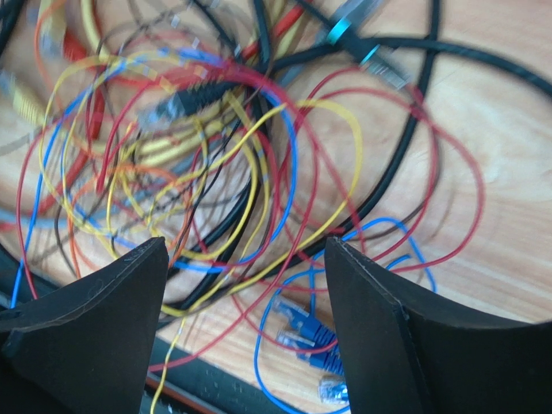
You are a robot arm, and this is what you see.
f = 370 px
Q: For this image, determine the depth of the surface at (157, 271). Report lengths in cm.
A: 13.0 cm
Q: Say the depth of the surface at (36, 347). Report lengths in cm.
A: 5.6 cm
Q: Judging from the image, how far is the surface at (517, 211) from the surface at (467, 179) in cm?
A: 2.9 cm
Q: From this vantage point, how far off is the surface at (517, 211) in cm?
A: 20.0 cm
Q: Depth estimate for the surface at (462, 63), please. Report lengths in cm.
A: 19.9 cm
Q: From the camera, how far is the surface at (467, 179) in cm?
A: 20.2 cm
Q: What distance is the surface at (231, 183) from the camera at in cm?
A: 21.7 cm
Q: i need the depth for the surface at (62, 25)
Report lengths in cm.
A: 20.9 cm
